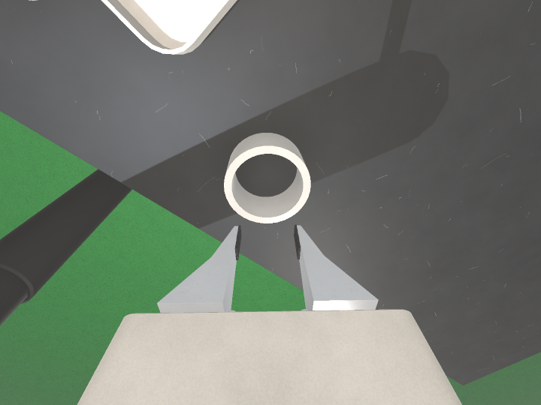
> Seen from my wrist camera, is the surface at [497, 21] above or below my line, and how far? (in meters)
0.143 up
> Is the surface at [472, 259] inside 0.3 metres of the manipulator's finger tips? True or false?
False
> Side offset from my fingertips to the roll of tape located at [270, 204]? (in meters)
0.003 to the right
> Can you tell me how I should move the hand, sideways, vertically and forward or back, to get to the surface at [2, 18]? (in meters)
0.233 to the left, 0.143 up, 0.124 forward
